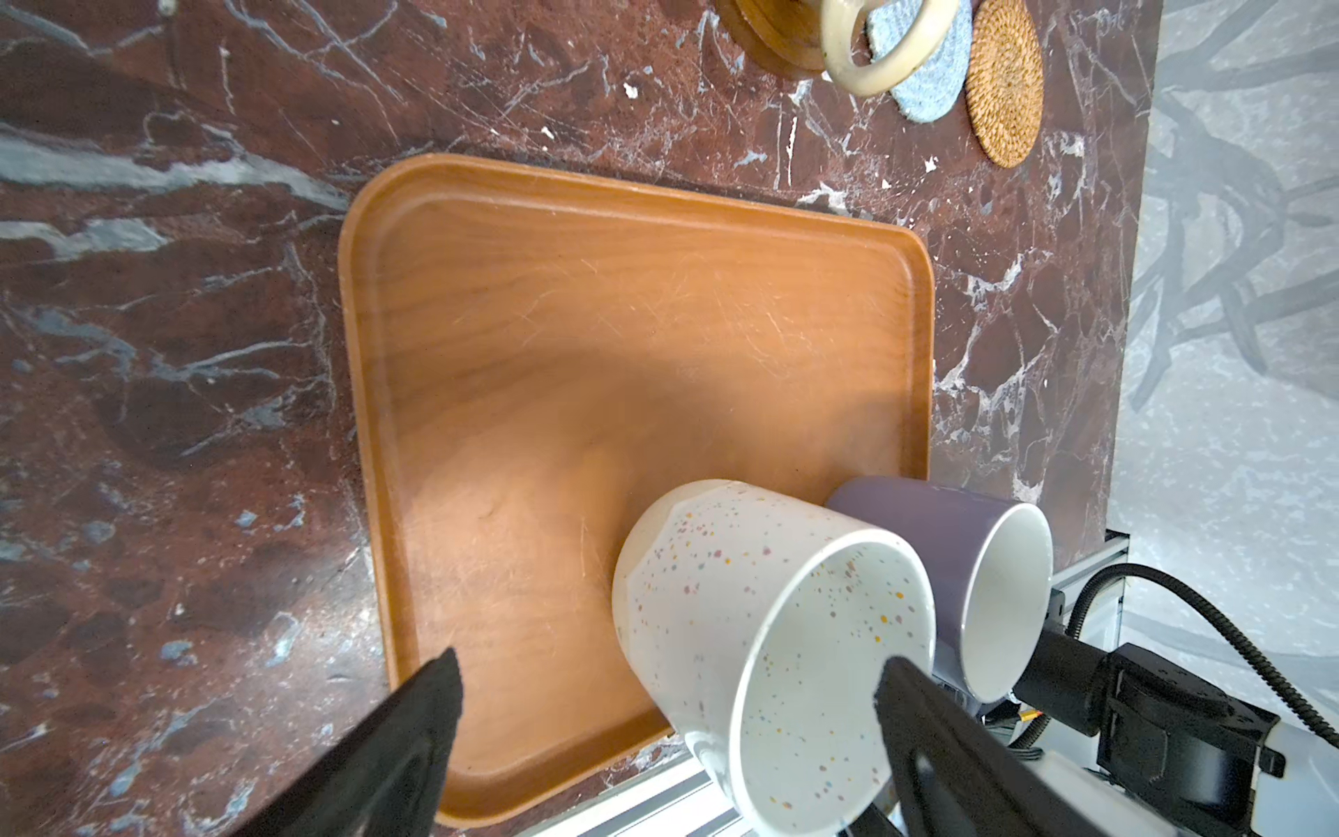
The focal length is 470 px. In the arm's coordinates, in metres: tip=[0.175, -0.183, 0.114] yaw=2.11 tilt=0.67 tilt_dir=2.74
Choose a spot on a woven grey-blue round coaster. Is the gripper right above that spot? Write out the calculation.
Woven grey-blue round coaster: pixel (927, 94)
Where the gripper would land: (517, 536)
Gap right in the image ≈ 0.251 m
Gap up in the image ≈ 0.218 m
Image right, in the arm's axes = (cos(yaw), sin(yaw)) = (cos(2.11), sin(2.11)) = (-0.513, 0.858)
Image up, in the arm's axes = (-sin(yaw), cos(yaw)) = (-0.858, -0.513)
Move = gap right * image right + gap up * image up = 0.251 * (-0.513, 0.858) + 0.218 * (-0.858, -0.513) = (-0.316, 0.104) m
Target = tip + move = (0.175, -0.183) + (-0.316, 0.104) = (-0.141, -0.079) m
Length of the move = sqrt((-0.316)^2 + 0.104^2) = 0.333 m
Lined up (within 0.02 m)? 0.333 >= 0.02, so no
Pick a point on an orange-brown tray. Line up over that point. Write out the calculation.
Orange-brown tray: pixel (607, 341)
Where the gripper would land: (517, 536)
Gap right in the image ≈ 0.038 m
Gap up in the image ≈ 0.072 m
Image right, in the arm's axes = (cos(yaw), sin(yaw)) = (cos(2.11), sin(2.11)) = (-0.513, 0.858)
Image up, in the arm's axes = (-sin(yaw), cos(yaw)) = (-0.858, -0.513)
Move = gap right * image right + gap up * image up = 0.038 * (-0.513, 0.858) + 0.072 * (-0.858, -0.513) = (-0.081, -0.004) m
Target = tip + move = (0.175, -0.183) + (-0.081, -0.004) = (0.094, -0.187) m
Length of the move = sqrt((-0.081)^2 + (-0.004)^2) = 0.081 m
Lined up before moving (within 0.02 m)? 0.081 >= 0.02, so no
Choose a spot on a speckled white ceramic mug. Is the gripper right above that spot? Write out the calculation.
Speckled white ceramic mug: pixel (769, 600)
Where the gripper would land: (517, 536)
Gap right in the image ≈ 0.043 m
Gap up in the image ≈ 0.001 m
Image right, in the arm's axes = (cos(yaw), sin(yaw)) = (cos(2.11), sin(2.11)) = (-0.513, 0.858)
Image up, in the arm's axes = (-sin(yaw), cos(yaw)) = (-0.858, -0.513)
Move = gap right * image right + gap up * image up = 0.043 * (-0.513, 0.858) + 0.001 * (-0.858, -0.513) = (-0.023, 0.036) m
Target = tip + move = (0.175, -0.183) + (-0.023, 0.036) = (0.152, -0.147) m
Length of the move = sqrt((-0.023)^2 + 0.036^2) = 0.043 m
Lined up (within 0.02 m)? 0.043 >= 0.02, so no
